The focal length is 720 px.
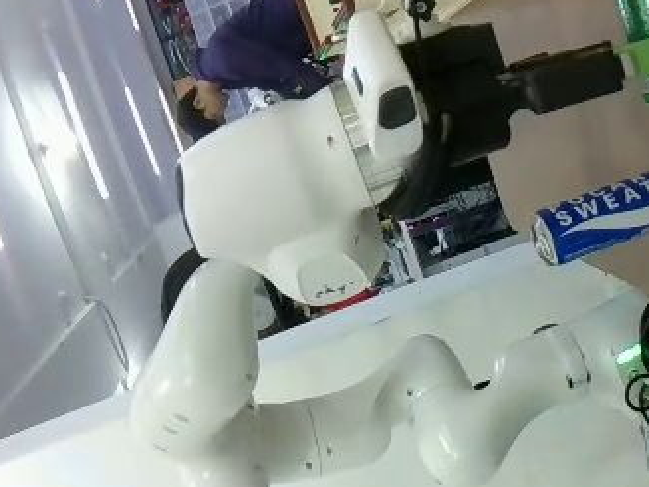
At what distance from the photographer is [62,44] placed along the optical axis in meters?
4.818

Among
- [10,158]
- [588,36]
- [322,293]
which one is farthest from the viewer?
[10,158]

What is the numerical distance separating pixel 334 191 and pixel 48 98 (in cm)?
433.2

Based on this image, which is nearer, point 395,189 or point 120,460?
point 395,189

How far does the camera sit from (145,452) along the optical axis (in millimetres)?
1986

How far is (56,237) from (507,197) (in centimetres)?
331.3

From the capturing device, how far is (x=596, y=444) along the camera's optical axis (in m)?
2.100

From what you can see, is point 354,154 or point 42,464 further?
point 42,464

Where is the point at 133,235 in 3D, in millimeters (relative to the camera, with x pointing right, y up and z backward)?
(-1410, 81, -5202)

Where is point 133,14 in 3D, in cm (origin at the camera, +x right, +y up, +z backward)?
(-187.8, 226.4, -668.2)

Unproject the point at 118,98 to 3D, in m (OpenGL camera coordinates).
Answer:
(-1.722, 1.232, -5.775)

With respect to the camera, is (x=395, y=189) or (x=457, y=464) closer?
(x=395, y=189)

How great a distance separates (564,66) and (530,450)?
6.134 feet

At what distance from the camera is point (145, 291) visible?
505.5cm

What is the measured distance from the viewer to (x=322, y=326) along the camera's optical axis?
6.786 ft

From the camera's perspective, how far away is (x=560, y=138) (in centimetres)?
80.7

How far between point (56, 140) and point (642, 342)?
402.8 centimetres

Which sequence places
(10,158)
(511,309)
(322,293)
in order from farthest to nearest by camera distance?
(10,158), (511,309), (322,293)

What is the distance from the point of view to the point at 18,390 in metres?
2.824

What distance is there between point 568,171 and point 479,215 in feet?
9.783

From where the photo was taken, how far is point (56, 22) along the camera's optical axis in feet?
15.773

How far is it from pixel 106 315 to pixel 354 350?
2.614 metres

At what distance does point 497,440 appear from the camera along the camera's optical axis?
2.966 feet
